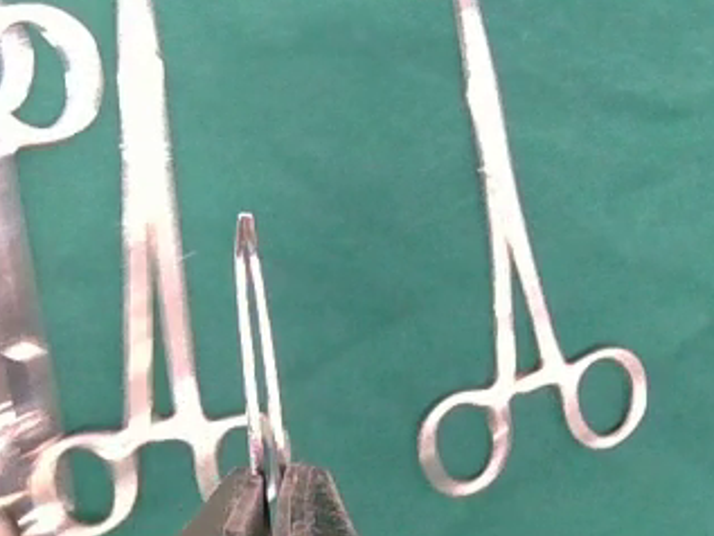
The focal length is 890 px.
How far is the spot at (226, 266) from where the picture was taken in inches? Roughly is fine. 8 in
Checking: how far is the spot at (550, 50) from my camera right now in inches? Roughly is fine. 9 in
Estimate how far from the lens the spot at (264, 163) is. I need it in inches. Roughly is fine. 8 in
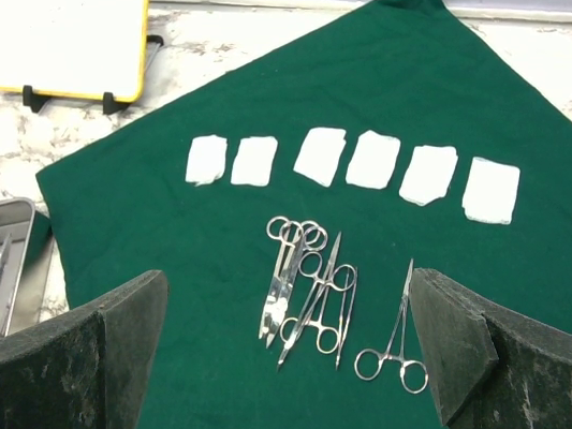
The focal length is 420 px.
How far is the spot at (301, 422) from where the picture was taken in inches? Roughly is fine. 15 in
Checking: how far is the spot at (381, 417) from my camera right now in inches? Roughly is fine. 14 in
Estimate how far from the lens the spot at (363, 156) is. I need it in inches. Roughly is fine. 19 in
